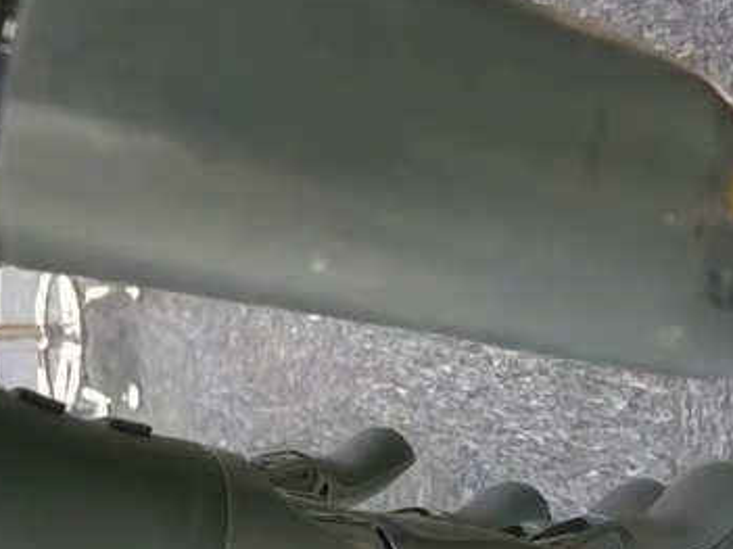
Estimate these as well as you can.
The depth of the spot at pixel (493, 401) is 1082 millimeters.
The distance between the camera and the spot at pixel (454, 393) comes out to 1148 millimeters.
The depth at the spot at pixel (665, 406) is 852 millimeters.
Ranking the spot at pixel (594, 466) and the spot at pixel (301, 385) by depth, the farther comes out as the spot at pixel (301, 385).
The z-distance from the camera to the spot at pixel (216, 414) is 1805 millimeters.
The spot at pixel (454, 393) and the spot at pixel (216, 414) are 778 millimeters apart.
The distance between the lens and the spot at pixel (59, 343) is 2372 millimeters.
